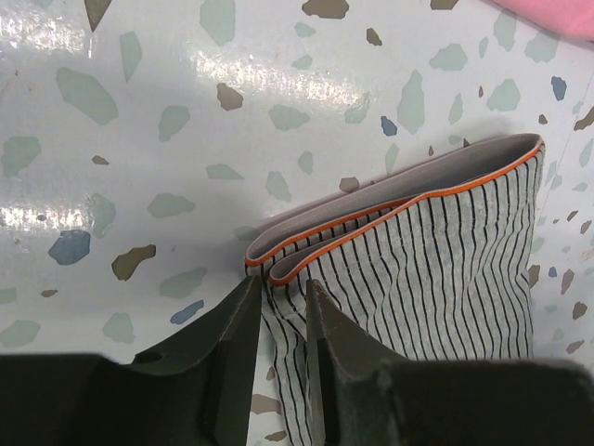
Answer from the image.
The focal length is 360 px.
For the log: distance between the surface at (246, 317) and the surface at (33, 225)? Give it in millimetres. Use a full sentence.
The distance from the surface at (246, 317) to the surface at (33, 225) is 87 mm.
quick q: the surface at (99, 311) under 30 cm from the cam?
yes
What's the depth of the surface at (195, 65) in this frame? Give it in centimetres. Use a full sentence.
The depth of the surface at (195, 65) is 12.9 cm.
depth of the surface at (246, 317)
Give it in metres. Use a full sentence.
In camera coordinates, the surface at (246, 317) has a depth of 0.104 m.
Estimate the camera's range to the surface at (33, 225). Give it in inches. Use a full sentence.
The depth of the surface at (33, 225) is 5.0 in.
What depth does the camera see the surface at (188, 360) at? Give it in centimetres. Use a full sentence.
Along the camera's viewing axis, the surface at (188, 360) is 6.9 cm out.
